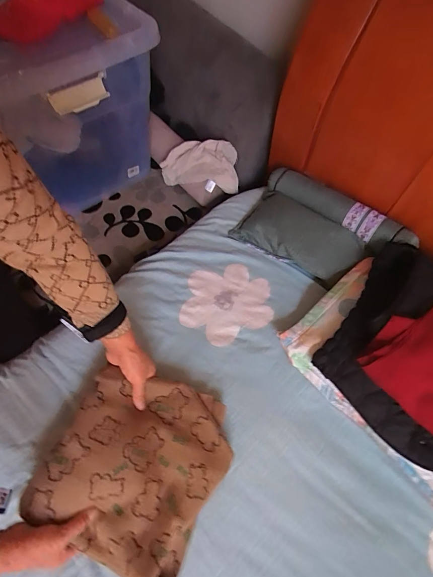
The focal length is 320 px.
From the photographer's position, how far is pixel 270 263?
0.75 m

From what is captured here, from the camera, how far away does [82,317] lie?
483mm

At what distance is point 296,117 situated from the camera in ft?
2.54

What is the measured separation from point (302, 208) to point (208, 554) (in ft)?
2.29

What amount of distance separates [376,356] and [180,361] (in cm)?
35.9

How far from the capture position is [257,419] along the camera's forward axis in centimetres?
60.6

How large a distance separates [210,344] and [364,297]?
1.035 feet

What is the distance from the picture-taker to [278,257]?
750mm

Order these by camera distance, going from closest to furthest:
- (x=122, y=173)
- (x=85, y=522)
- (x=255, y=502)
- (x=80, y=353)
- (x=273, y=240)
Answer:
(x=85, y=522) < (x=255, y=502) < (x=80, y=353) < (x=273, y=240) < (x=122, y=173)

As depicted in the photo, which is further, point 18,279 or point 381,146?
point 18,279

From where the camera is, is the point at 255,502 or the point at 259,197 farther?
the point at 259,197

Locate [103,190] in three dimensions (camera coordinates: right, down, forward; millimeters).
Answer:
(-337, -292, 957)

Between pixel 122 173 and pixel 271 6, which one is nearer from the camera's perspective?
pixel 271 6

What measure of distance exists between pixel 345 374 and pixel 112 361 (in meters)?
0.41

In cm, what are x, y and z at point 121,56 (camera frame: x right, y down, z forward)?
(-19.6, -47.8, 65.9)

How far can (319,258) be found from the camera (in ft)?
2.37

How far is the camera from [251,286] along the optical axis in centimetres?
72.1

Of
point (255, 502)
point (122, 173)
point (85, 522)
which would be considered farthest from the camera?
point (122, 173)

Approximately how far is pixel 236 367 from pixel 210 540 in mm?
283

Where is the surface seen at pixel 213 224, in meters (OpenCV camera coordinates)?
(-0.008, -0.159, 0.803)

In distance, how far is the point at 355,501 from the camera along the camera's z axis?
552mm

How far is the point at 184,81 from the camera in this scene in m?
0.98

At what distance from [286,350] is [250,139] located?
0.59 meters
